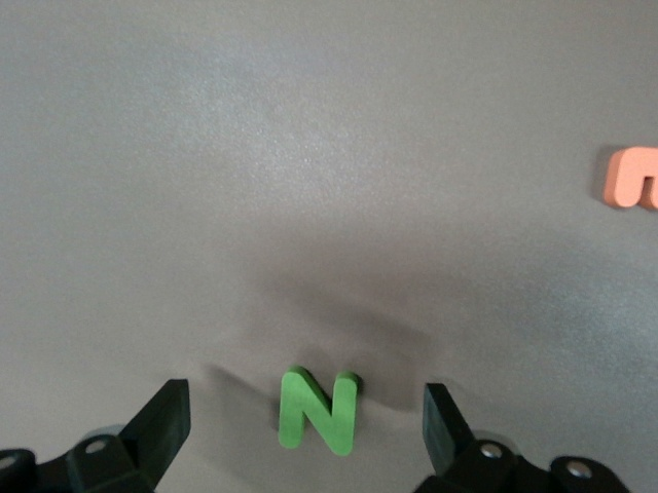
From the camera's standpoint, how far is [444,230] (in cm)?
14.9

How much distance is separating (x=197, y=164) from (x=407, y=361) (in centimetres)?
11.3

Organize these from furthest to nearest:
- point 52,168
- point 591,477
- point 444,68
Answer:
point 52,168, point 444,68, point 591,477

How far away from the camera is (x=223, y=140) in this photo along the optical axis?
0.510 feet

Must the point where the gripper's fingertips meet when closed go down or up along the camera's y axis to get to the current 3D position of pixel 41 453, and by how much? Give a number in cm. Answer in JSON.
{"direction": "down", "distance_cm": 2.9}

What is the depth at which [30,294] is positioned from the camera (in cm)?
17.2

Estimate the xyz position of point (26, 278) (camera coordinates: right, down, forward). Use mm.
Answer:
(-133, 12, 171)

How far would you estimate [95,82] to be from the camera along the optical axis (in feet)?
0.523

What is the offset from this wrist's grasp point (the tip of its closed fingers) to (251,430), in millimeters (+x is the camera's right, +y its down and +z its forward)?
(-23, 13, 1)

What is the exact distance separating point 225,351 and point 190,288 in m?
0.030

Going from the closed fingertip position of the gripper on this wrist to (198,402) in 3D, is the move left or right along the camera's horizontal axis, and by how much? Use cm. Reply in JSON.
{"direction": "left", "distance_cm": 4.6}

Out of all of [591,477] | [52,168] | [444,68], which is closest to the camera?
[591,477]

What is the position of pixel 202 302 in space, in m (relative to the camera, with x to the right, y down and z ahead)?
(-0.053, 0.021, 0.163)

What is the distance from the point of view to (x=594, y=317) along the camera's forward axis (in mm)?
145

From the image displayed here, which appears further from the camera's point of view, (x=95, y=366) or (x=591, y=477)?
(x=95, y=366)

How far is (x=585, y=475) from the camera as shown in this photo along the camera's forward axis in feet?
0.304

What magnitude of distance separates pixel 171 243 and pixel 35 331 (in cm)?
7.6

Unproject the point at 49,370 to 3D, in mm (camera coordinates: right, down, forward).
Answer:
(-124, 53, 174)

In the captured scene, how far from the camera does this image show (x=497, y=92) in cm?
14.2

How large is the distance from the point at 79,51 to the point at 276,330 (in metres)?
0.137

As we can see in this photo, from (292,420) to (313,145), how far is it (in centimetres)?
10.7

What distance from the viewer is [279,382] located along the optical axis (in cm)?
16.2

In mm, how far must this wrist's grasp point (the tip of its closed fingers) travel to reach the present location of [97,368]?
92

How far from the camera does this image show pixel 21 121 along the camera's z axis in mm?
165

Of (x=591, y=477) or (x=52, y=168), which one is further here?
(x=52, y=168)

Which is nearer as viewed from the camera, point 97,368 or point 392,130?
point 392,130

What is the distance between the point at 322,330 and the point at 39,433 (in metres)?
0.139
